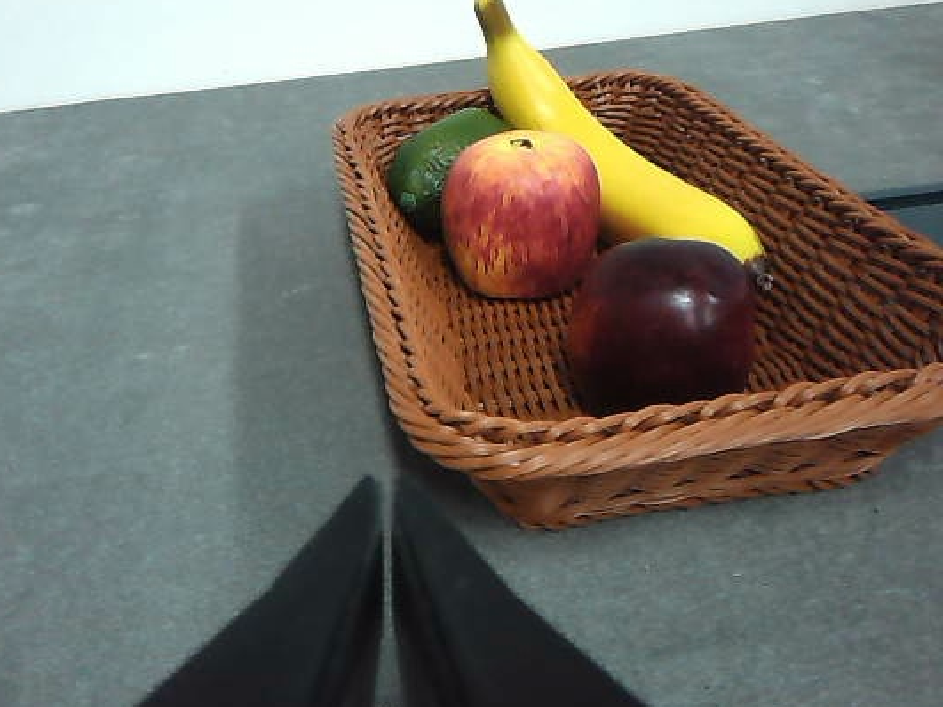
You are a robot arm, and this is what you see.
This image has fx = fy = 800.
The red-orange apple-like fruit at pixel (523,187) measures 6.5 cm across.
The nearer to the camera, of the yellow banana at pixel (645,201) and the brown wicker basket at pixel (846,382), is the brown wicker basket.
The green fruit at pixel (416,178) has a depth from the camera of 39.0 cm.
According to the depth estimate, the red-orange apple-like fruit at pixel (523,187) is 32.6 cm from the camera.
